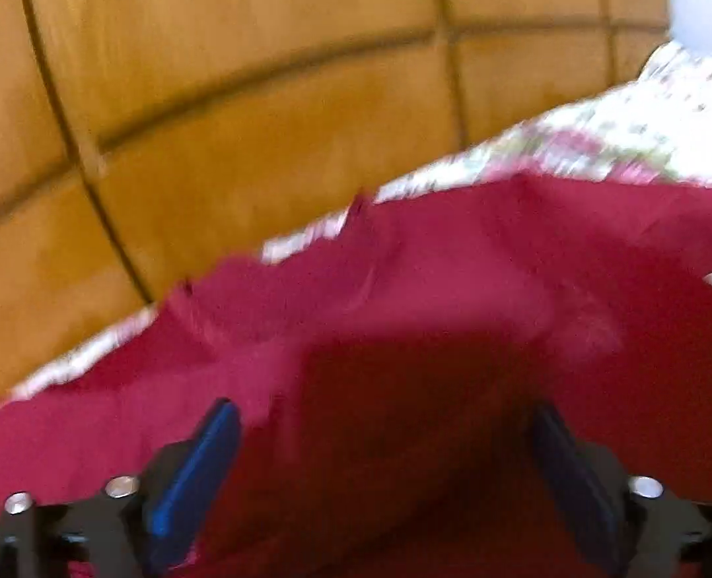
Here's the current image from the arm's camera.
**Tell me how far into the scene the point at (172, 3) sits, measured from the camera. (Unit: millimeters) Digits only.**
268

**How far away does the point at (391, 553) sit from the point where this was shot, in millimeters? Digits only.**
142

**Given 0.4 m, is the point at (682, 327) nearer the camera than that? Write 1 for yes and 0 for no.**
1

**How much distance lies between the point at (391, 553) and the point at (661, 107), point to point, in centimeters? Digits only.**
79.9

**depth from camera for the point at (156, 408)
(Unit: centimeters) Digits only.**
22.7

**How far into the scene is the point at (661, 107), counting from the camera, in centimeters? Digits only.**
53.0

